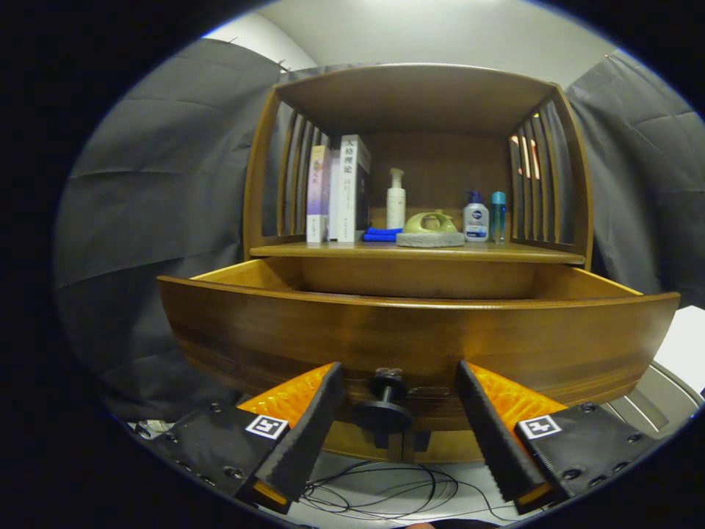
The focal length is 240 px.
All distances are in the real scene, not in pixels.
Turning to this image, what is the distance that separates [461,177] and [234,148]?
91.7cm

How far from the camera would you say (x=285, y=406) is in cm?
9.3

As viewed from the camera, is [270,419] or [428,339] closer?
[270,419]

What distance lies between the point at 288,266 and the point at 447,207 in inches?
17.40

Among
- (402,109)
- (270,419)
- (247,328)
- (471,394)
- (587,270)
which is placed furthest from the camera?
(402,109)

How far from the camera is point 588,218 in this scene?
206 mm

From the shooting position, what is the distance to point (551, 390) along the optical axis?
0.110m

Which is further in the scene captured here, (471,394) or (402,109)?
(402,109)

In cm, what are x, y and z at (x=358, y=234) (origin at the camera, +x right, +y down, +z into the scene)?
(1.0, -7.5, 51.5)

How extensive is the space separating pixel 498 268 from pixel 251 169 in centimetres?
46.8

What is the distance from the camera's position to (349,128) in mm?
590

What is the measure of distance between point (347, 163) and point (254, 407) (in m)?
0.491

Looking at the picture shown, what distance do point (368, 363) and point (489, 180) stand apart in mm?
640

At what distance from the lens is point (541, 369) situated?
4.38 inches

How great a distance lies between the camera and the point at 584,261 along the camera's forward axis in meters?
0.222

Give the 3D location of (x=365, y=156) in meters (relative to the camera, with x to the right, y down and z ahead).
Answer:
(0.018, -0.301, 0.536)

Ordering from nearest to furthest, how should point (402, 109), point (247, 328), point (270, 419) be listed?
1. point (270, 419)
2. point (247, 328)
3. point (402, 109)

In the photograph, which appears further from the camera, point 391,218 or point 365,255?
point 391,218

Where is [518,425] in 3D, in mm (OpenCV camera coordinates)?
(55, 67, 51)

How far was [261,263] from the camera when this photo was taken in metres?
0.372

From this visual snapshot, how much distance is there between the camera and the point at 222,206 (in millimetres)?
827

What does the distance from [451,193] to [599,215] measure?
74.5 centimetres

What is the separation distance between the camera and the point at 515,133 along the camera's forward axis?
1.432ft
